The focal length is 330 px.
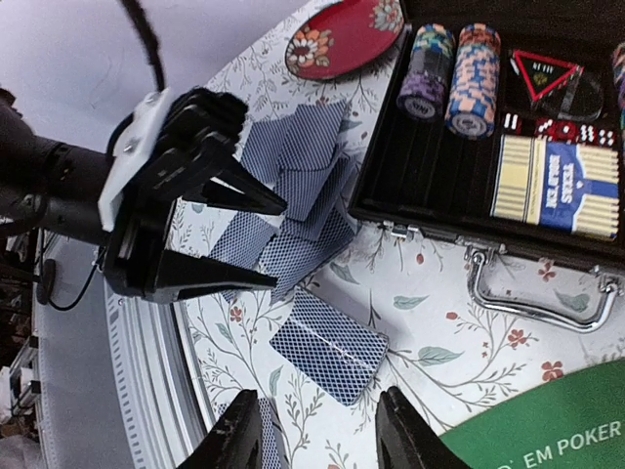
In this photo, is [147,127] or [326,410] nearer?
[147,127]

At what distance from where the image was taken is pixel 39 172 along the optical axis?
0.469ft

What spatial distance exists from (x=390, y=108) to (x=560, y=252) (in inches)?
6.89

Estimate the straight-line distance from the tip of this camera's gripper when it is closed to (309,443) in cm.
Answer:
18.0

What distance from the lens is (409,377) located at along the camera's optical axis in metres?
0.21

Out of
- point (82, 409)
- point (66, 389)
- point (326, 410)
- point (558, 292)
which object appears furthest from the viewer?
point (66, 389)

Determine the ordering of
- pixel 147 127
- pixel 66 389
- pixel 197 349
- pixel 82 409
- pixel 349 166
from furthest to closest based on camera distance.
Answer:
1. pixel 66 389
2. pixel 82 409
3. pixel 197 349
4. pixel 349 166
5. pixel 147 127

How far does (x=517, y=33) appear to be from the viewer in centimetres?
21.9

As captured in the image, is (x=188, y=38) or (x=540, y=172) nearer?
(x=540, y=172)

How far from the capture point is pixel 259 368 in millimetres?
275

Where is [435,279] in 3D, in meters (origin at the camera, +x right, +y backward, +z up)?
(0.088, -0.230, -0.034)

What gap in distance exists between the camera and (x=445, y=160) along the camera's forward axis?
0.24 meters

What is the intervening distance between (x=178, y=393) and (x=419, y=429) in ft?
1.07

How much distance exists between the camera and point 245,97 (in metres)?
0.42

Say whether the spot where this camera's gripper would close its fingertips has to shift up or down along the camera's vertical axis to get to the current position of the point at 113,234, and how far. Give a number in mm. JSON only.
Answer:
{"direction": "up", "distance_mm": 51}

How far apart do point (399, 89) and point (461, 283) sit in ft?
0.57

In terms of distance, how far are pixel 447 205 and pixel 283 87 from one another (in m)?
0.27

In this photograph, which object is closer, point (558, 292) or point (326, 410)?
point (558, 292)

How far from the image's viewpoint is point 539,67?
0.21m

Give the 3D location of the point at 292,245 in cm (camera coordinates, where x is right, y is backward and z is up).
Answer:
(-2.0, -29.9, -1.2)

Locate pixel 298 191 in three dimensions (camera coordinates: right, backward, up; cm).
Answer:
(-1.5, -31.4, 3.9)

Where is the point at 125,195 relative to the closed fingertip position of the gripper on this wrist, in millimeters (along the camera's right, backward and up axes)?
(-103, -66, 72)

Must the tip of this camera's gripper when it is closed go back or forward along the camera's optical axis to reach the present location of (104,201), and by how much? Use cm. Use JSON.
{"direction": "forward", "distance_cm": 5.3}

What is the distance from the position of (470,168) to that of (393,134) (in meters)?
0.07

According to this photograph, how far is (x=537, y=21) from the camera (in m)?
0.21

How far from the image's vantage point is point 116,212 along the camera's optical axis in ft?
0.51

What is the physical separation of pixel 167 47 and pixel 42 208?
1.507 feet
